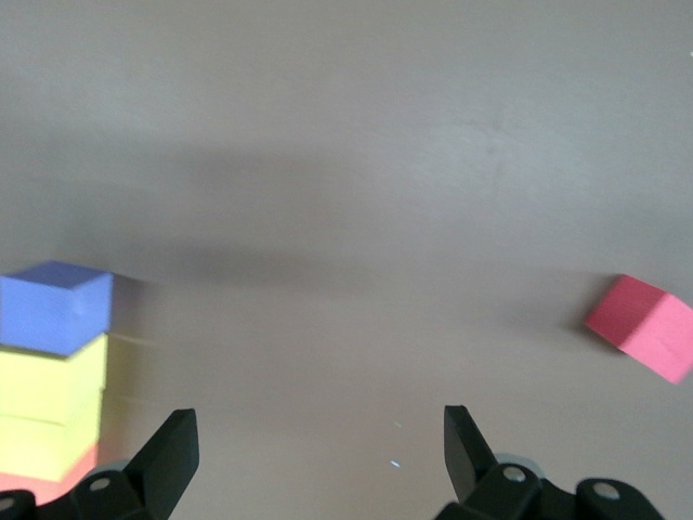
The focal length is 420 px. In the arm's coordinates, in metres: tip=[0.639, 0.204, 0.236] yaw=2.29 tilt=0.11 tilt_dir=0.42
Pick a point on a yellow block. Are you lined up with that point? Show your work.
Yellow block: at (44, 387)
Going straight down, the gripper lands at: (343, 269)
Error right in the image ≈ -0.258 m
Error up in the image ≈ -0.088 m
Image right, in the arm's axes = (cos(yaw), sin(yaw)) = (cos(2.29), sin(2.29)) = (-0.659, 0.752)
Image up, in the arm's axes = (-sin(yaw), cos(yaw)) = (-0.752, -0.659)
Move = error right * image right + error up * image up = -0.258 * (-0.659, 0.752) + (-0.088) * (-0.752, -0.659) = (0.236, -0.136) m
Goal = tip + move = (0.639, 0.204) + (0.236, -0.136) = (0.875, 0.068) m
Length of the move = sqrt(0.236^2 + (-0.136)^2) = 0.272 m
Lined up (within 0.02 m)? 0.272 >= 0.02, so no
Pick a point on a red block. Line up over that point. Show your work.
Red block: at (639, 316)
Going straight down, the gripper lands at: (343, 269)
Error right in the image ≈ 0.251 m
Error up in the image ≈ -0.031 m
Image right, in the arm's axes = (cos(yaw), sin(yaw)) = (cos(2.29), sin(2.29)) = (-0.659, 0.752)
Image up, in the arm's axes = (-sin(yaw), cos(yaw)) = (-0.752, -0.659)
Move = error right * image right + error up * image up = 0.251 * (-0.659, 0.752) + (-0.031) * (-0.752, -0.659) = (-0.142, 0.209) m
Goal = tip + move = (0.639, 0.204) + (-0.142, 0.209) = (0.497, 0.413) m
Length of the move = sqrt((-0.142)^2 + 0.209^2) = 0.253 m
Lined up to begin with (within 0.02 m)? 0.253 >= 0.02, so no
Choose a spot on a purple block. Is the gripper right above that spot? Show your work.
Purple block: at (54, 302)
Going straight down, the gripper lands at: (343, 269)
Error right in the image ≈ -0.237 m
Error up in the image ≈ -0.012 m
Image right, in the arm's axes = (cos(yaw), sin(yaw)) = (cos(2.29), sin(2.29)) = (-0.659, 0.752)
Image up, in the arm's axes = (-sin(yaw), cos(yaw)) = (-0.752, -0.659)
Move = error right * image right + error up * image up = -0.237 * (-0.659, 0.752) + (-0.012) * (-0.752, -0.659) = (0.165, -0.170) m
Goal = tip + move = (0.639, 0.204) + (0.165, -0.170) = (0.804, 0.034) m
Length of the move = sqrt(0.165^2 + (-0.170)^2) = 0.237 m
Lined up (within 0.02 m)? 0.237 >= 0.02, so no
